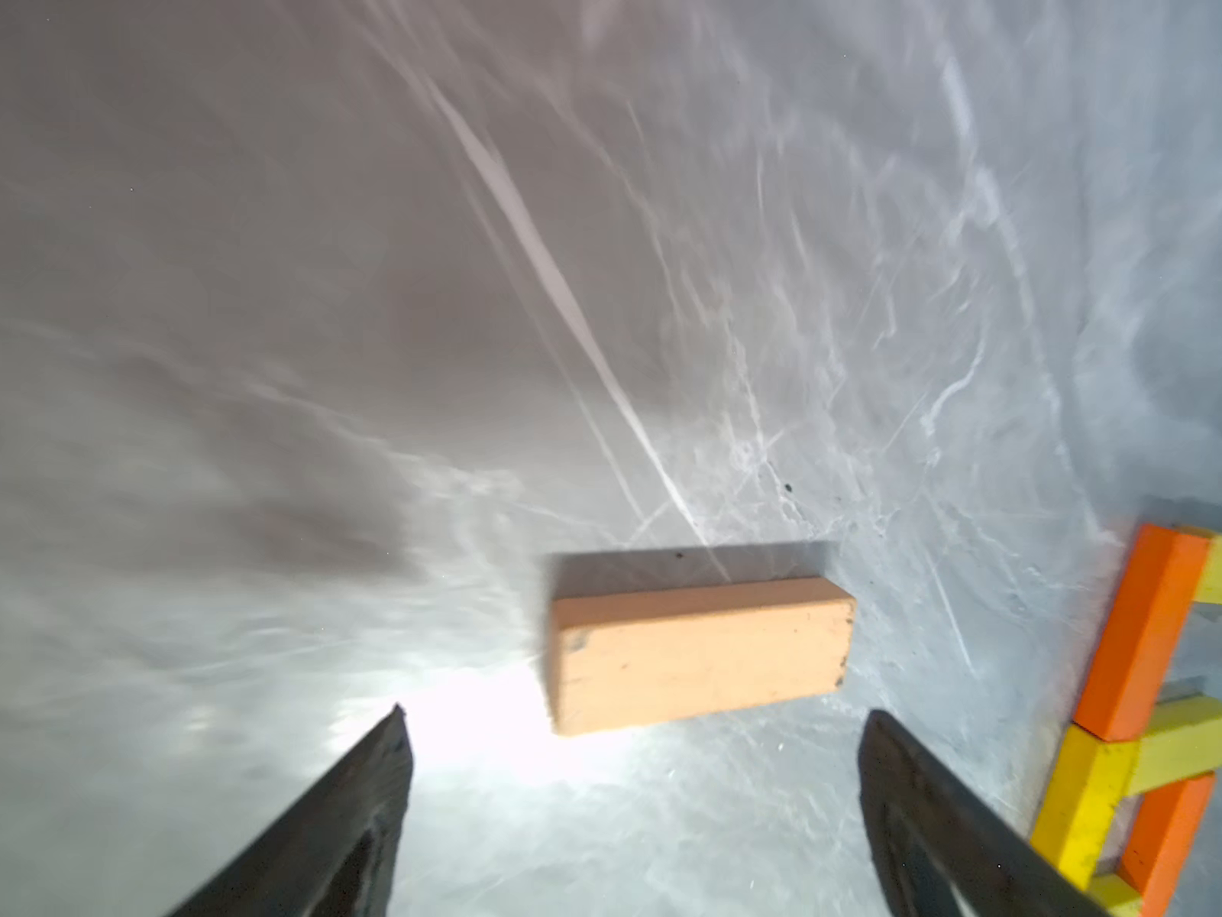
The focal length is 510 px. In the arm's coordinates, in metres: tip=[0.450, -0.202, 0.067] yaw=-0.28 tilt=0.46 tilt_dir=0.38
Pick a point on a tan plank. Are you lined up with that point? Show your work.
Tan plank: pixel (653, 657)
Spot straight below the gripper: (592, 649)
Offset right in the image ~ 0.015 m
Offset up in the image ~ -0.005 m
Image right, in the arm's axes = (cos(yaw), sin(yaw)) = (cos(-0.28), sin(-0.28)) = (0.961, -0.276)
Image up, in the arm's axes = (-sin(yaw), cos(yaw)) = (0.276, 0.961)
Move = offset right * image right + offset up * image up = 0.015 * (0.961, -0.276) + (-0.005) * (0.276, 0.961) = (0.013, -0.009) m
New position = tip + move = (0.450, -0.202) + (0.013, -0.009) = (0.463, -0.211) m
Distance to move = sqrt(0.013**2 + (-0.009)**2) = 0.016 m
Lined up (within 0.02 m)? 0.016 < 0.02, so yes
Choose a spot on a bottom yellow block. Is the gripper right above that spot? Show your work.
Bottom yellow block: pixel (1091, 772)
Spot straight below the gripper: (592, 649)
Offset right in the image ~ 0.224 m
Offset up in the image ~ -0.104 m
Image right, in the arm's axes = (cos(yaw), sin(yaw)) = (cos(-0.28), sin(-0.28)) = (0.961, -0.276)
Image up, in the arm's axes = (-sin(yaw), cos(yaw)) = (0.276, 0.961)
Move = offset right * image right + offset up * image up = 0.224 * (0.961, -0.276) + (-0.104) * (0.276, 0.961) = (0.187, -0.162) m
New position = tip + move = (0.450, -0.202) + (0.187, -0.162) = (0.637, -0.364) m
Distance to move = sqrt(0.187**2 + (-0.162)**2) = 0.247 m
Lined up (within 0.02 m)? 0.247 >= 0.02, so no
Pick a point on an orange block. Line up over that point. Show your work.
Orange block: pixel (1152, 600)
Spot straight below the gripper: (592, 649)
Offset right in the image ~ 0.241 m
Offset up in the image ~ -0.031 m, after correcting for the viewing angle (in raw pixels, the point is above the landing spot)
Image right, in the arm's axes = (cos(yaw), sin(yaw)) = (cos(-0.28), sin(-0.28)) = (0.961, -0.276)
Image up, in the arm's axes = (-sin(yaw), cos(yaw)) = (0.276, 0.961)
Move = offset right * image right + offset up * image up = 0.241 * (0.961, -0.276) + (-0.031) * (0.276, 0.961) = (0.223, -0.096) m
New position = tip + move = (0.450, -0.202) + (0.223, -0.096) = (0.673, -0.298) m
Distance to move = sqrt(0.223**2 + (-0.096)**2) = 0.243 m
Lined up before moving (within 0.02 m)? 0.243 >= 0.02, so no
